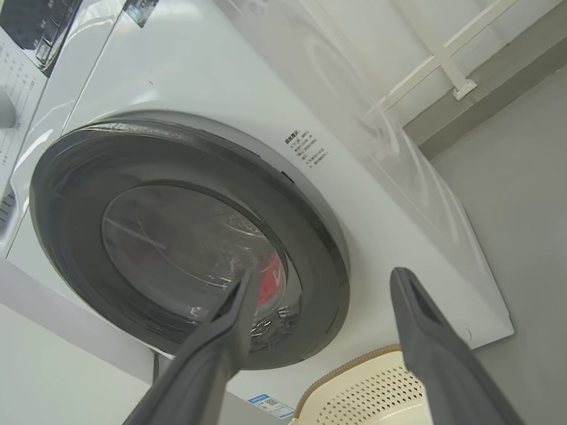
What distance separates the spot at pixel (292,112) from the camera?
Answer: 38.3 cm
is the red clothes @ (269,286) nearer to camera compared to the spot at pixel (20,345)
Return a boolean.
Answer: true
Depth of the basket @ (355,398) from the viewer?
Answer: 60.9 cm
I'd like the distance from the camera to the spot at pixel (67,338).
Answer: 169.2 cm
Taking depth into account, what's the distance between the red clothes @ (269,286) and the basket @ (355,398)?
Answer: 29.2 cm
Is it the case that the spot at pixel (315,168) lies farther from the camera than the spot at pixel (508,22)? Return a boolean.
Answer: false
